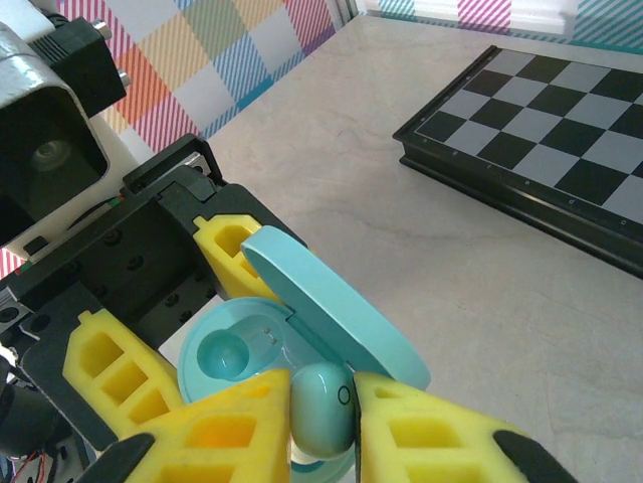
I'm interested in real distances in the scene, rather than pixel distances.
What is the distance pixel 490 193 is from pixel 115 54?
0.560 m

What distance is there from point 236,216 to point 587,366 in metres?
0.295

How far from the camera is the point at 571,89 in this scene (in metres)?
0.397

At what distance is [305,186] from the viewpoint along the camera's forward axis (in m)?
0.516

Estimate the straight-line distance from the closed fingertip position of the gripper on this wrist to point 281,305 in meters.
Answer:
0.035

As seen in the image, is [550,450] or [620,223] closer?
[550,450]

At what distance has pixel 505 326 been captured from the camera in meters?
0.328

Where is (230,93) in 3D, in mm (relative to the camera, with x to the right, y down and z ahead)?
(-159, -276, 725)

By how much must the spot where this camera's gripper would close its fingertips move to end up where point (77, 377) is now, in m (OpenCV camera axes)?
(-0.067, 0.002, 0.014)

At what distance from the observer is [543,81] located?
416mm

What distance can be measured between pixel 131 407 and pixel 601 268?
0.364 metres

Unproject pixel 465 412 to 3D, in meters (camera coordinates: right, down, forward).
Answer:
(0.026, 0.030, 0.070)

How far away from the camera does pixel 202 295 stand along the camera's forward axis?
17.0cm

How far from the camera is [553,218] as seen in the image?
1.132ft

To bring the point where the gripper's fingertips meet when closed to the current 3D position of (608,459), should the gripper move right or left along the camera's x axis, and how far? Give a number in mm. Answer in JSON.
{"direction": "right", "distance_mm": 190}

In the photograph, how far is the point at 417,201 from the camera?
436mm

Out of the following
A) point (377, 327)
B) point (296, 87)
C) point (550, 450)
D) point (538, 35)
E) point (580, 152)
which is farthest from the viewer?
point (296, 87)

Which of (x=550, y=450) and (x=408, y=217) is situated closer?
(x=550, y=450)

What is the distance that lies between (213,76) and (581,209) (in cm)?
60.5

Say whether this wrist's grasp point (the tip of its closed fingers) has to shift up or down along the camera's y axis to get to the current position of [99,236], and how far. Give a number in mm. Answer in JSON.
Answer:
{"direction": "up", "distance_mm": 37}

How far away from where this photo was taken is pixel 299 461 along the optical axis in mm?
101

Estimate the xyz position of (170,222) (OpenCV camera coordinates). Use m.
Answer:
(-0.053, -0.007, 0.144)

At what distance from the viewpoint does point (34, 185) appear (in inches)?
3.82

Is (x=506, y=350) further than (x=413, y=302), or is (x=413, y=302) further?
(x=413, y=302)

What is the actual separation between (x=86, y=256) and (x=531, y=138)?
392mm

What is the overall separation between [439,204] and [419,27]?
0.382 m

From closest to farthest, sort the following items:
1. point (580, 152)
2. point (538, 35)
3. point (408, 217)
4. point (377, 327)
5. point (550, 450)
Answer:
point (377, 327) → point (550, 450) → point (580, 152) → point (408, 217) → point (538, 35)
